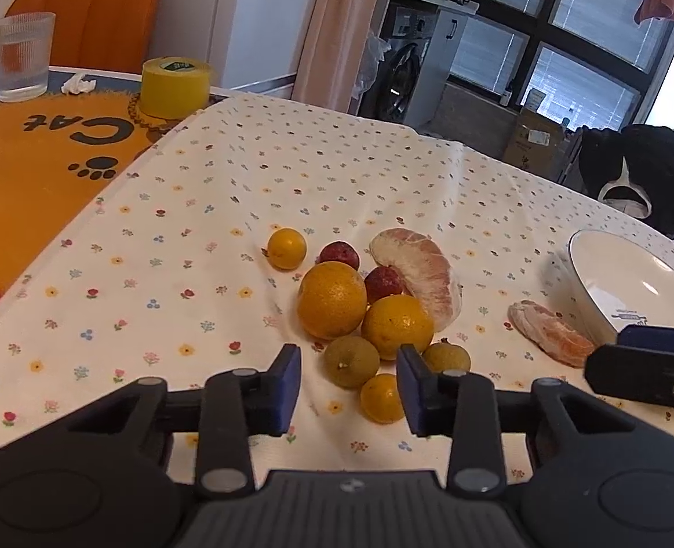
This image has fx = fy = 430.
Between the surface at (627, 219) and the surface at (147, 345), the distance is sixty-three centimetres.
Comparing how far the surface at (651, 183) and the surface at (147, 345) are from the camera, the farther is the surface at (651, 183).
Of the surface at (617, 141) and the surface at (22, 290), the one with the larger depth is the surface at (617, 141).
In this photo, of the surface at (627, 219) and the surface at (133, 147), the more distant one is the surface at (627, 219).
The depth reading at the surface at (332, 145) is forty-four centimetres.
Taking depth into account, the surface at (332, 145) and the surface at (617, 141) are one hundred eight centimetres apart.
